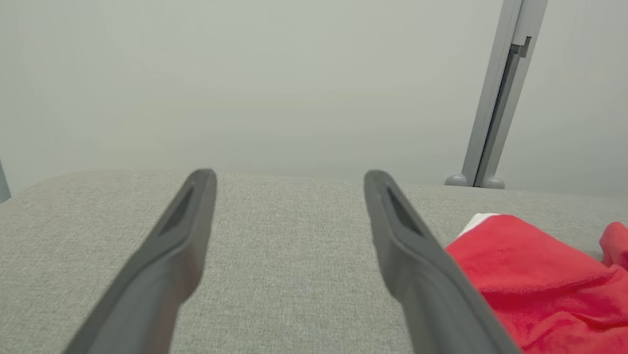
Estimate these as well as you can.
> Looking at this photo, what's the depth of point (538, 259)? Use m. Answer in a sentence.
In this image, the depth of point (538, 259) is roughly 0.256 m.
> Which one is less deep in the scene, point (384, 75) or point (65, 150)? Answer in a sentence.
For point (384, 75) versus point (65, 150), closer to the camera is point (384, 75).
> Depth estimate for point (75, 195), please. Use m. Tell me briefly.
Judging by eye, point (75, 195) is 0.418 m from the camera.
